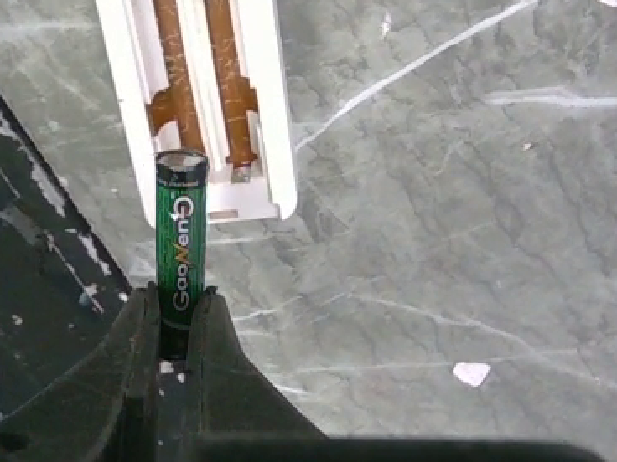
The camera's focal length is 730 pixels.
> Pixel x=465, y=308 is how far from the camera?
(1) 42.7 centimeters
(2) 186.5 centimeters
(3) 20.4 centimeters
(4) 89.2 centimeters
(3) 20.4 centimeters
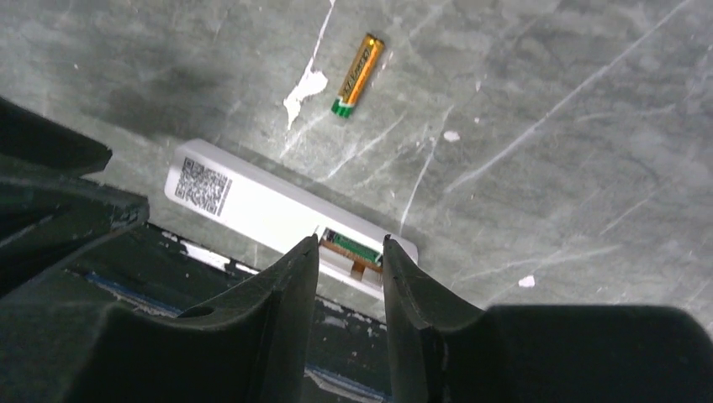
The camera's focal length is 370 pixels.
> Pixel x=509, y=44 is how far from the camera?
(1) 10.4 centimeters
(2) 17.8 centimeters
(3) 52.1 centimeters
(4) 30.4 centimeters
(2) 17.8 centimeters
